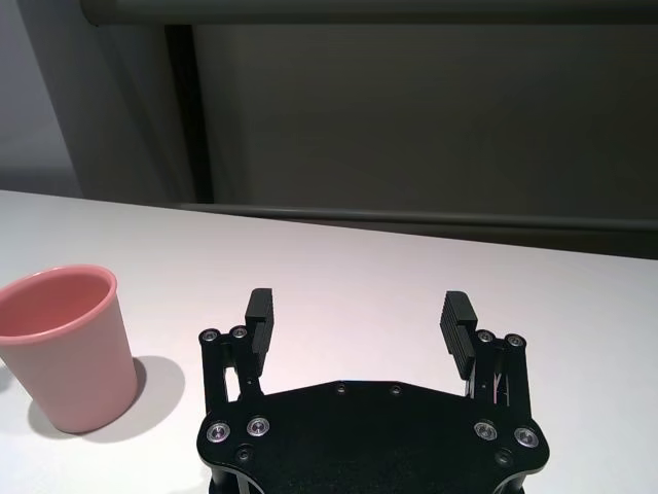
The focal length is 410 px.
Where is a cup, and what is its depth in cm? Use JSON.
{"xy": [67, 360], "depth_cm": 21.4}
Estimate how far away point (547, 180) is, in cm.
89.9
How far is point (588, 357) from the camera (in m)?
0.294
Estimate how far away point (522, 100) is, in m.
0.818
